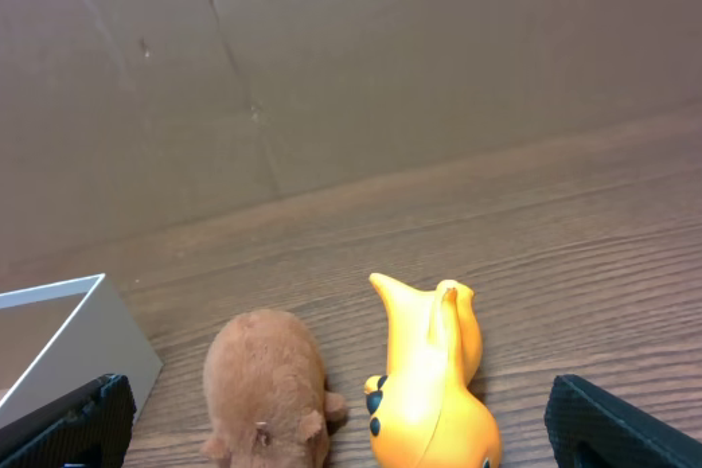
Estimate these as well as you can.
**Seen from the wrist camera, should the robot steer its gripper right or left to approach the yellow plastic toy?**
right

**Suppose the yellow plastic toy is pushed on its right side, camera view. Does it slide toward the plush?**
yes

